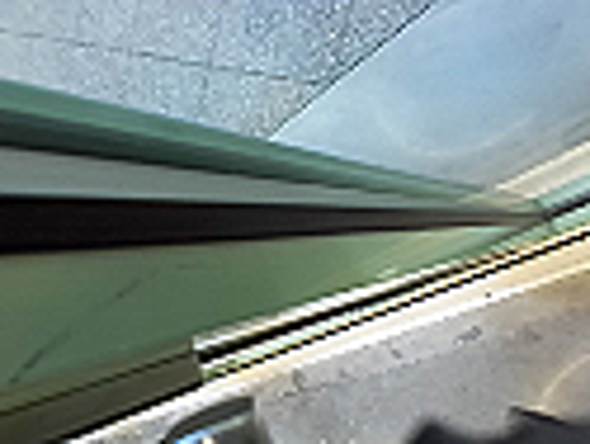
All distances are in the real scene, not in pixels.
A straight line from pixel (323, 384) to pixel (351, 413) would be 0.111 m long.
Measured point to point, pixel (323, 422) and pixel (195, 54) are 1.120 m apart.
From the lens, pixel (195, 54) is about 1.233 m away.
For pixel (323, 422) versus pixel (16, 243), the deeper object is pixel (323, 422).
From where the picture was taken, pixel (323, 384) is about 1.216 m away.
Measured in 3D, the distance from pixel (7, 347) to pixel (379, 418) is 1.105 m.
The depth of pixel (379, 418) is 1.098 m.
